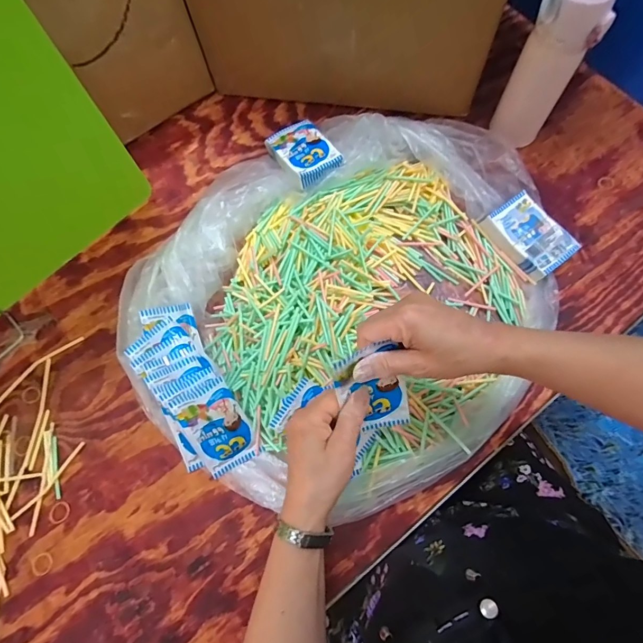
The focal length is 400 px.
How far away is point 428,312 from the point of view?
0.31 meters

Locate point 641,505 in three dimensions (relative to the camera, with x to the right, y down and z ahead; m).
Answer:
(0.537, 0.308, 0.641)

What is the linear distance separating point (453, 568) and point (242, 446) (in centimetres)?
24.8

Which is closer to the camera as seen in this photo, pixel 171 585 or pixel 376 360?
pixel 376 360

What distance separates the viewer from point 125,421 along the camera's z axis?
487mm

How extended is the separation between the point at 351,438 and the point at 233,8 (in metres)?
0.55

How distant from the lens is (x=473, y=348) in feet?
1.00

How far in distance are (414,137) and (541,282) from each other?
254mm

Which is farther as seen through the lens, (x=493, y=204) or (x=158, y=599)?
(x=493, y=204)

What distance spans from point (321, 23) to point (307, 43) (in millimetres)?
37

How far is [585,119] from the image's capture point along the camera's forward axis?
0.61 m

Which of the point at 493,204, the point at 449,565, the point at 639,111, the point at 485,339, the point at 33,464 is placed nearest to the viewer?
the point at 485,339

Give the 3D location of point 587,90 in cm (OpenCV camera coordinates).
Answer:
(42.0, -36.3, 63.5)

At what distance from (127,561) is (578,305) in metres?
0.61

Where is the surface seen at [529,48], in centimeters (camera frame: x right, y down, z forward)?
(24.9, -32.4, 48.5)

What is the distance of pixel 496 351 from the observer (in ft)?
0.99

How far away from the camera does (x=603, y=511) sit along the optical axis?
2.095ft

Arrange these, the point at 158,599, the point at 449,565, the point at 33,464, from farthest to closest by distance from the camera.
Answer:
the point at 33,464 > the point at 158,599 > the point at 449,565

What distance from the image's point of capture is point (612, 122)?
0.61m

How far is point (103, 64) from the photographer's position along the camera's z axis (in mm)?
524

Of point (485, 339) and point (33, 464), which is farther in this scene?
point (33, 464)

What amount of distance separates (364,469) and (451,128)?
468 millimetres

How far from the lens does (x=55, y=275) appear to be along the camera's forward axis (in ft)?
1.82
